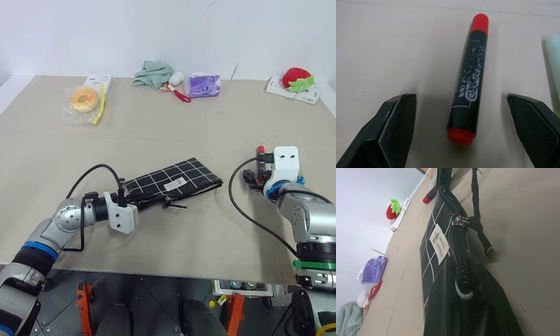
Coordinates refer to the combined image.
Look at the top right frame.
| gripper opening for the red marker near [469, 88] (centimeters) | 2 |
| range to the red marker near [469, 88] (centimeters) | 9 |
